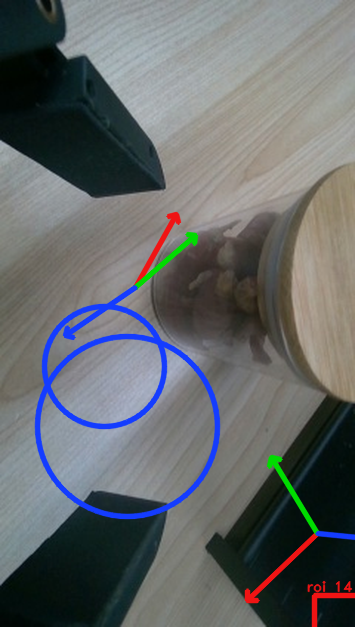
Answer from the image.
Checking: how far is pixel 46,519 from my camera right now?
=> 0.134 metres.
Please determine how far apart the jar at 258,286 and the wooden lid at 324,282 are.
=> 0.017 metres.
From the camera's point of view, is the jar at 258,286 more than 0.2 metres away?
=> Nope.
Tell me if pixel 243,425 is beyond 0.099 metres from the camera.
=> Yep.
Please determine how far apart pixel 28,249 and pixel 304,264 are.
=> 0.102 metres.
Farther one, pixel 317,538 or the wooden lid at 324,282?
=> Pixel 317,538.
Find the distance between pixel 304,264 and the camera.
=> 0.077 metres.
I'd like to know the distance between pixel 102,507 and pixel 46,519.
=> 0.073 metres.
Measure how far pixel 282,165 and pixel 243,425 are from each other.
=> 0.151 metres.
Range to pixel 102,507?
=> 0.082 metres.
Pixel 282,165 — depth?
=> 0.185 metres.
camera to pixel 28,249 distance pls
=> 0.125 metres.
